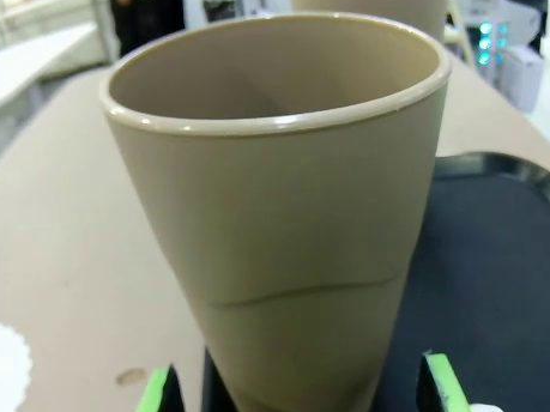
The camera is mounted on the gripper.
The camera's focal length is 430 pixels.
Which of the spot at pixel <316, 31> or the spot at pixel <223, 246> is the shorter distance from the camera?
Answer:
spot at pixel <223, 246>
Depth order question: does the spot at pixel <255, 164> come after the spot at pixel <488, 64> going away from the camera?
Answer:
no
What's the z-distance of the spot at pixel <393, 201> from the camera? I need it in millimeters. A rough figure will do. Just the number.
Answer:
89
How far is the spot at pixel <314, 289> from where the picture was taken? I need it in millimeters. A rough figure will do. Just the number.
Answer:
98
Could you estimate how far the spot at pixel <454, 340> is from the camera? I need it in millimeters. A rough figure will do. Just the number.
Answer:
209
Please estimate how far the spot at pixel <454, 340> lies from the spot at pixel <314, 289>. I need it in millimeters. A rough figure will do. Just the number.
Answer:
150
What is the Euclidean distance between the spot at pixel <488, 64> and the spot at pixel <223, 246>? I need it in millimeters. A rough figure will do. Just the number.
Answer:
2588
